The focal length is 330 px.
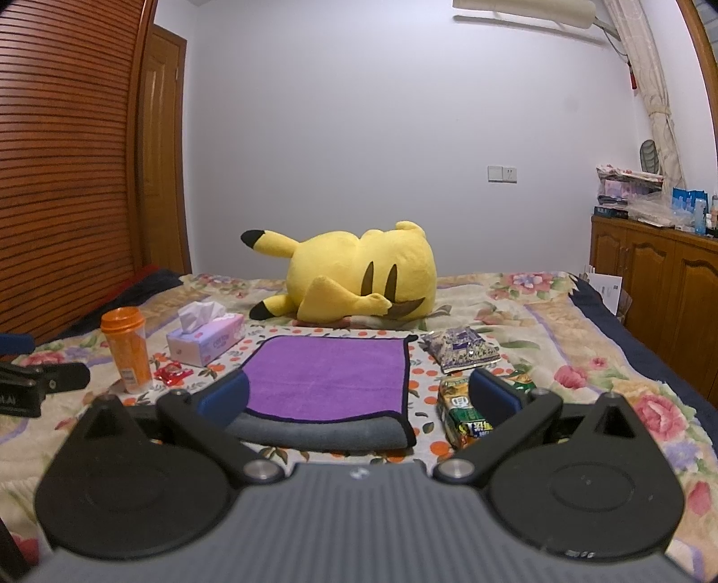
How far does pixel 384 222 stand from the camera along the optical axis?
1.864 m

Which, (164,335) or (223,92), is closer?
(164,335)

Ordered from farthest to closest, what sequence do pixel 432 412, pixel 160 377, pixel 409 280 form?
pixel 409 280, pixel 160 377, pixel 432 412

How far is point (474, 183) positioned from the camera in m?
1.723

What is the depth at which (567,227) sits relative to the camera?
1683 mm

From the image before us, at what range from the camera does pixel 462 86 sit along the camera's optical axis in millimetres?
1572

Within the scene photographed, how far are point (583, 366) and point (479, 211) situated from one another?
1378 mm

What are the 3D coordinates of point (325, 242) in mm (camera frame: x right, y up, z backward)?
(-93, 131, -850)

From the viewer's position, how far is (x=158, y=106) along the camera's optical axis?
1553 millimetres

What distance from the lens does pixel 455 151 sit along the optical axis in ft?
5.542

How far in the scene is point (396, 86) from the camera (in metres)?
1.633

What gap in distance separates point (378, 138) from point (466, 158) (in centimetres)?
51.1

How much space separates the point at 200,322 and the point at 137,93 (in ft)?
3.212

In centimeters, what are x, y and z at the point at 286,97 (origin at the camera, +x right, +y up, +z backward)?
(-45.3, 119.0, -173.1)

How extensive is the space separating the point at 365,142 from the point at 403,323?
131.3 cm

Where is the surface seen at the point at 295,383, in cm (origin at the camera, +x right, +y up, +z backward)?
(-10.5, -14.6, -51.7)

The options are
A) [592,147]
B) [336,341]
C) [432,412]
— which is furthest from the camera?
[592,147]

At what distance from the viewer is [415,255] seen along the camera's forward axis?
2.588 ft

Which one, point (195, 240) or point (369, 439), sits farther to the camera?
point (195, 240)

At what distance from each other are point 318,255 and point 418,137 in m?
1.251

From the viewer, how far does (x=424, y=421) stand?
1.367 ft

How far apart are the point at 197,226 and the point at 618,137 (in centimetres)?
285.6

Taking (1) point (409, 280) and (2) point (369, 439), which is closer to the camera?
(2) point (369, 439)
